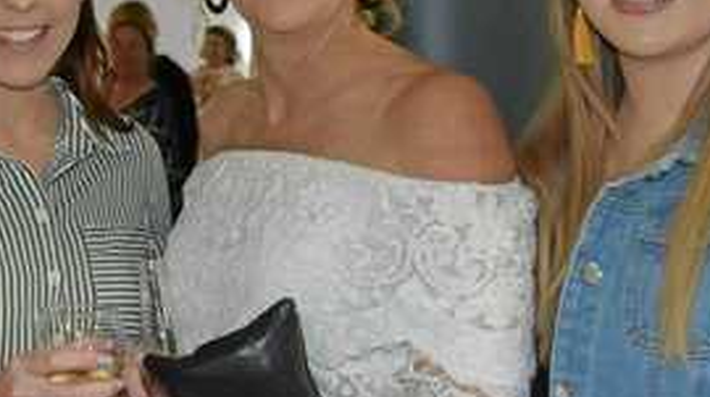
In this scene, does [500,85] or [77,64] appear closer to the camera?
[77,64]

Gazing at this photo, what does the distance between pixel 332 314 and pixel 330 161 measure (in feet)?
0.64

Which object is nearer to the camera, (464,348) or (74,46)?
(464,348)

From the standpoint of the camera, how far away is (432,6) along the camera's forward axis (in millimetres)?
2852

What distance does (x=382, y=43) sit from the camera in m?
2.08

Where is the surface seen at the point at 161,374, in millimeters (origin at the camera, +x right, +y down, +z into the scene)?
(-237, 216, 1908)

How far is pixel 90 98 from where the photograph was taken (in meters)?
2.31

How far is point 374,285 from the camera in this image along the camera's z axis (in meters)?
1.87

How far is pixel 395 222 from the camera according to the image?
6.11 feet

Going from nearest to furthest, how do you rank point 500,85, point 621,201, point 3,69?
point 621,201
point 3,69
point 500,85

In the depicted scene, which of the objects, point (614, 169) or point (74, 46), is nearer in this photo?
point (614, 169)

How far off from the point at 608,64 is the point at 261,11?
0.45m

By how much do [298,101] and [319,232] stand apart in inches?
9.8

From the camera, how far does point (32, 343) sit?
203 centimetres

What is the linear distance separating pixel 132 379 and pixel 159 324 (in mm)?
79

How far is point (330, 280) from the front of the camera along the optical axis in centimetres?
189

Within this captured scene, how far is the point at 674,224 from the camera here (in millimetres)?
1615

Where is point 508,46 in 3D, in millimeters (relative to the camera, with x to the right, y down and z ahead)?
(280, -280, 2889)

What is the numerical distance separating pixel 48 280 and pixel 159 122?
14.4ft

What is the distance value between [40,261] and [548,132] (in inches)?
27.2

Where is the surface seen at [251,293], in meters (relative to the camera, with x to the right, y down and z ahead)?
(-0.13, 0.12, 1.96)

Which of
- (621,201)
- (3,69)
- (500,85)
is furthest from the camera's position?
(500,85)

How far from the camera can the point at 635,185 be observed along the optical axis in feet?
5.60
